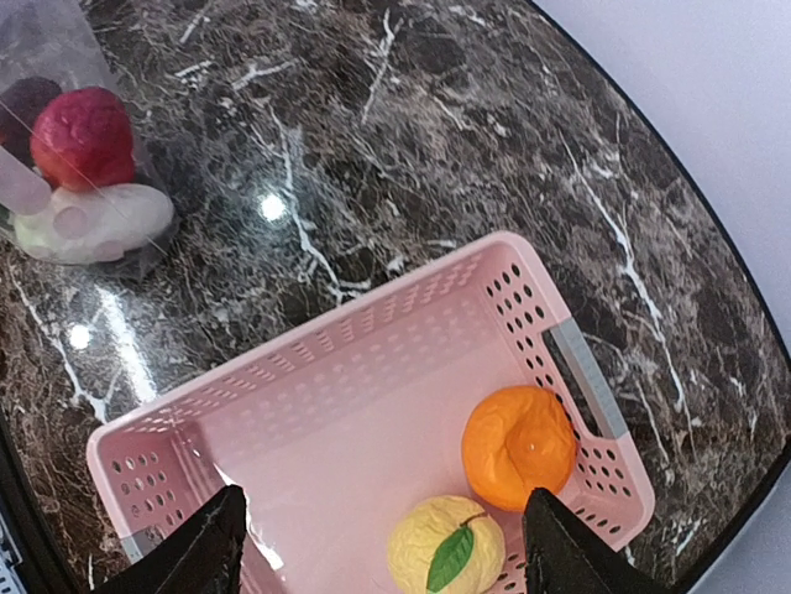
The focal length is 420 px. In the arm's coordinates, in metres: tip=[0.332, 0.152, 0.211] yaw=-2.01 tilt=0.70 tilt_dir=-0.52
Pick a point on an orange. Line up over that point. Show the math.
Orange: at (517, 442)
Where the gripper would land: (366, 442)
Error right in the image ≈ 0.091 m
Error up in the image ≈ 0.001 m
Image right, in the arm's axes = (cos(yaw), sin(yaw)) = (cos(-2.01), sin(-2.01)) = (-0.425, -0.905)
Image up, in the arm's axes = (-sin(yaw), cos(yaw)) = (0.905, -0.425)
Move = error right × image right + error up × image up = 0.091 × (-0.425, -0.905) + 0.001 × (0.905, -0.425) = (-0.038, -0.083) m
Goal = tip + move = (0.332, 0.152) + (-0.038, -0.083) = (0.294, 0.069) m
Distance to move = √((-0.038)² + (-0.083)²) = 0.091 m
Lined up to begin with (within 0.02 m)? 0.091 ≥ 0.02, so no
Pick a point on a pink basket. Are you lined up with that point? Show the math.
Pink basket: at (336, 423)
Where the gripper would land: (366, 442)
Error right in the image ≈ -0.020 m
Error up in the image ≈ 0.013 m
Image right, in the arm's axes = (cos(yaw), sin(yaw)) = (cos(-2.01), sin(-2.01)) = (-0.425, -0.905)
Image up, in the arm's axes = (-sin(yaw), cos(yaw)) = (0.905, -0.425)
Move = error right × image right + error up × image up = -0.020 × (-0.425, -0.905) + 0.013 × (0.905, -0.425) = (0.020, 0.013) m
Goal = tip + move = (0.332, 0.152) + (0.020, 0.013) = (0.352, 0.165) m
Distance to move = √(0.020² + 0.013²) = 0.024 m
Lined up (within 0.02 m)? 0.024 ≥ 0.02, so no
